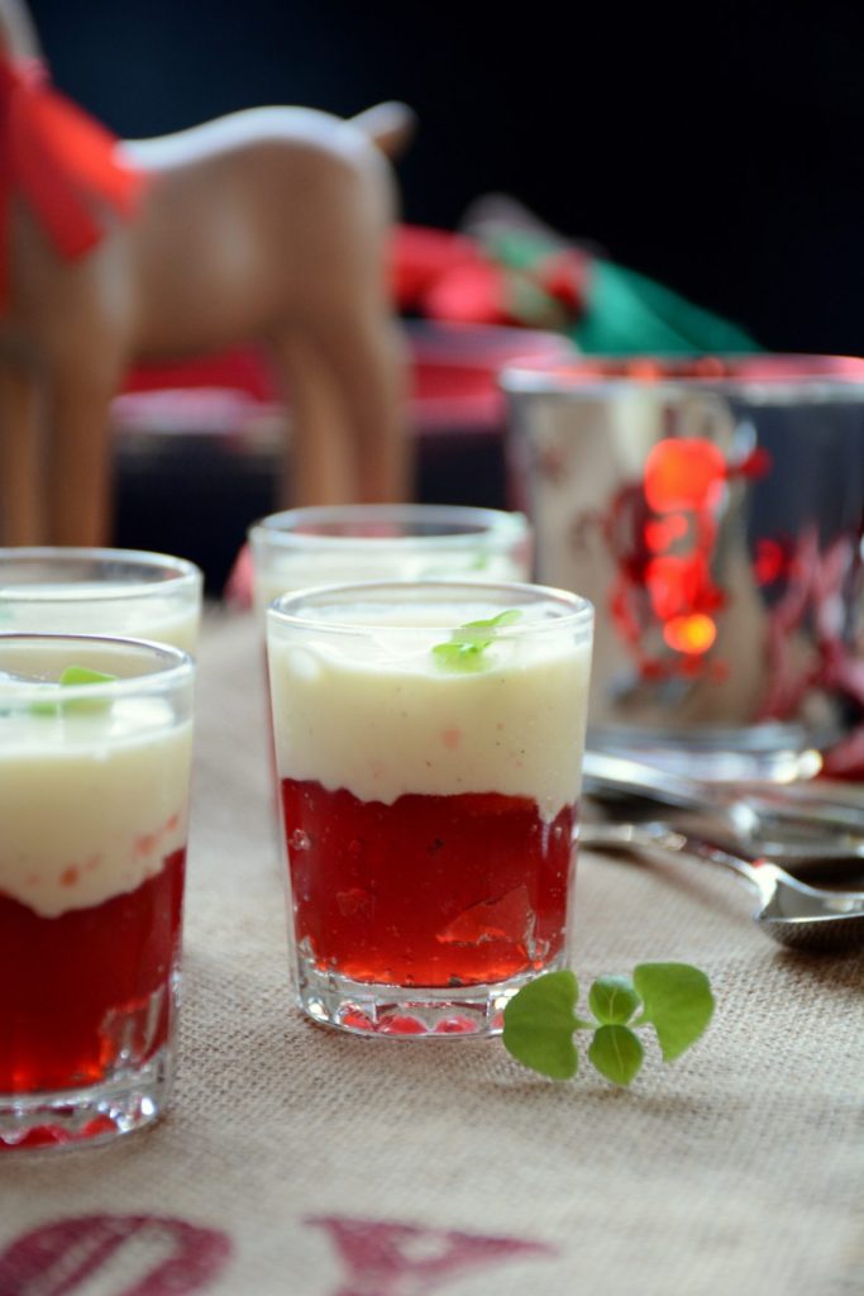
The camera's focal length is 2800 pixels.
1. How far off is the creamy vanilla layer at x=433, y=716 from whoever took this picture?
397 millimeters
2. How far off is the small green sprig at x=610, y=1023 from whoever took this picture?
389 millimeters
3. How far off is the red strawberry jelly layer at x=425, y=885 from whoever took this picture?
402 millimeters
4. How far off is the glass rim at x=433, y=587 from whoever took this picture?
434 millimeters
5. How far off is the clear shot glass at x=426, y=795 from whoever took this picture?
399 millimeters
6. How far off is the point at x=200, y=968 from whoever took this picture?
431 millimeters
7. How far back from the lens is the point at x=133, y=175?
608 millimeters
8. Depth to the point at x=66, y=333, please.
595 millimeters
